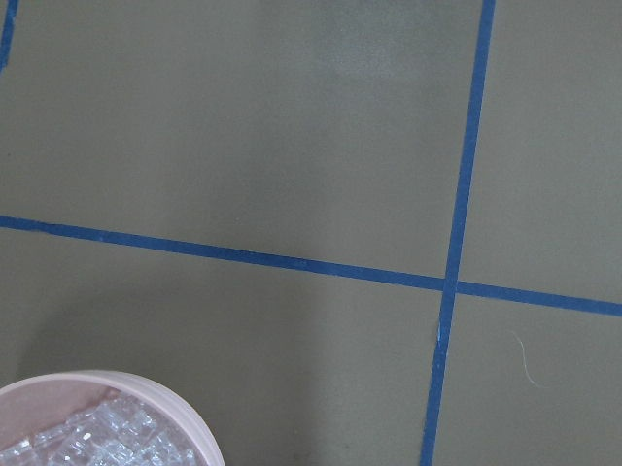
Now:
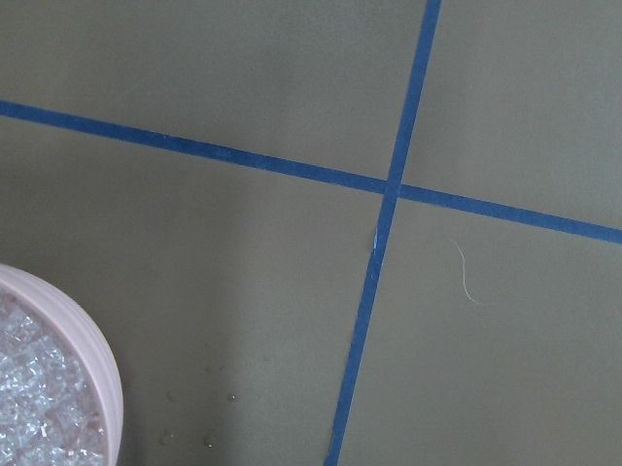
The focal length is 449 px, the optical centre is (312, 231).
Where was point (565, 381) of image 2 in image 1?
out of view
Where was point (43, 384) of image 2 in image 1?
out of view
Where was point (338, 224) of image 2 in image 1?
[404, 320]
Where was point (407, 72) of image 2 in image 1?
[454, 184]
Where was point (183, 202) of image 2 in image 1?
[268, 307]
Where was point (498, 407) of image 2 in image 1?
out of view
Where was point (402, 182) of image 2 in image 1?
[459, 279]
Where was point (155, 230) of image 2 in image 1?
[246, 333]
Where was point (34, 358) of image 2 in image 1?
[156, 453]
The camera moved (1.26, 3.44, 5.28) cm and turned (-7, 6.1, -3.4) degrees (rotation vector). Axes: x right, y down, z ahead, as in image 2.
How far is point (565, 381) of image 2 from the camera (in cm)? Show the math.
In image 1: out of view, so can't triangulate
Depth ≈ 34.0 cm
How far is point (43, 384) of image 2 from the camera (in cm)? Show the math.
In image 1: out of view, so can't triangulate
Depth ≈ 26.9 cm
